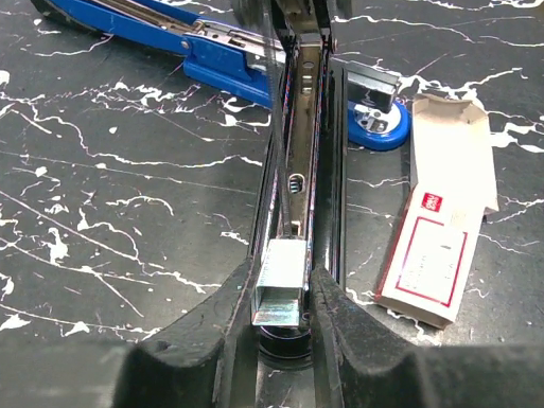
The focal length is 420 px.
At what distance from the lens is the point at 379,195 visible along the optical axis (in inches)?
9.33

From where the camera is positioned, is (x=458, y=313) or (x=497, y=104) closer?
(x=458, y=313)

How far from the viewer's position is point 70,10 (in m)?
0.300

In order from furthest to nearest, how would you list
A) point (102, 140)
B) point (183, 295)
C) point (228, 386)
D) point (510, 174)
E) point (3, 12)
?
point (3, 12), point (102, 140), point (510, 174), point (183, 295), point (228, 386)

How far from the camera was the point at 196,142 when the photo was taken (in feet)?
0.854

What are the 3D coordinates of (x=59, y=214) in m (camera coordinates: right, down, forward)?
(-0.121, 0.006, 0.241)

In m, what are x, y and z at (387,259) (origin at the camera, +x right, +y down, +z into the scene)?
(0.061, 0.029, 0.217)

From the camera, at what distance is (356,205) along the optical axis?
9.24 inches

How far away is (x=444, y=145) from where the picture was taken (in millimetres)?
246

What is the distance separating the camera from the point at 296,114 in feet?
0.612

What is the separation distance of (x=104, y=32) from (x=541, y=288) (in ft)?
1.076

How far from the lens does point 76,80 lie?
11.40 inches

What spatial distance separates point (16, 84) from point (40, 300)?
0.159m

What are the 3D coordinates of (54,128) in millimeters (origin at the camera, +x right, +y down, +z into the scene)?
(-138, -48, 271)

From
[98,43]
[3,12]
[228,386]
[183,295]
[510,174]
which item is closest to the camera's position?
[228,386]

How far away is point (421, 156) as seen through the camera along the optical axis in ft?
0.794

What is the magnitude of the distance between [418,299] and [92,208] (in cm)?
18.3

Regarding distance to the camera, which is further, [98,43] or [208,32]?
[98,43]

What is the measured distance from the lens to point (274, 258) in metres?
0.137

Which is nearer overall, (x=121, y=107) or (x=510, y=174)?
(x=510, y=174)

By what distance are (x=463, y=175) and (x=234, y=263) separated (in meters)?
0.138

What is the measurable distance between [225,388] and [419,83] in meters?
0.259
